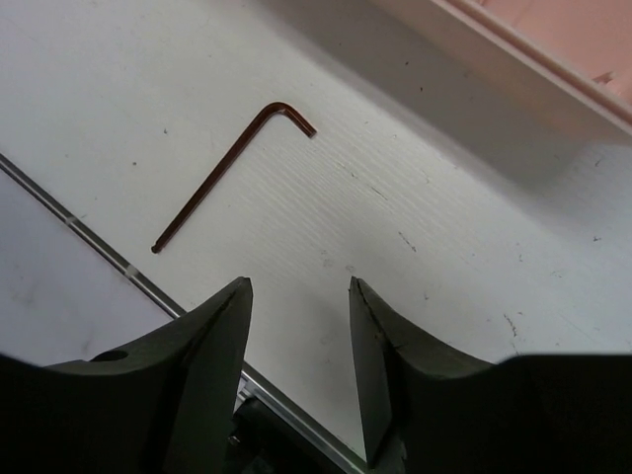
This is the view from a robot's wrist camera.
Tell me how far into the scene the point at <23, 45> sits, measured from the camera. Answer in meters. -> The camera is separated from the point at <23, 45> by 0.280 meters.
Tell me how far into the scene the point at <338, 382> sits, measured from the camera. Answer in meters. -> The camera is separated from the point at <338, 382> by 0.269 meters.
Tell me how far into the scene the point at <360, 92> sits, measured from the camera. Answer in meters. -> The camera is separated from the point at <360, 92> by 0.228 meters.
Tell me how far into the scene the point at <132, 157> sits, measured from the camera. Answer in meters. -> The camera is separated from the point at <132, 157> by 0.275 meters.
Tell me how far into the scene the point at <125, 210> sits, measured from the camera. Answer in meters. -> The camera is separated from the point at <125, 210> by 0.285 meters.
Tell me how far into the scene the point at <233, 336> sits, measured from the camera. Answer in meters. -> The camera is separated from the point at <233, 336> by 0.116 meters.
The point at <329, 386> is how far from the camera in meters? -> Looking through the camera, the point at <329, 386> is about 0.271 meters away.
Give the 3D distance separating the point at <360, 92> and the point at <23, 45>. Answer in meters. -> The vector from the point at <360, 92> to the point at <23, 45> has a length of 0.253 meters.
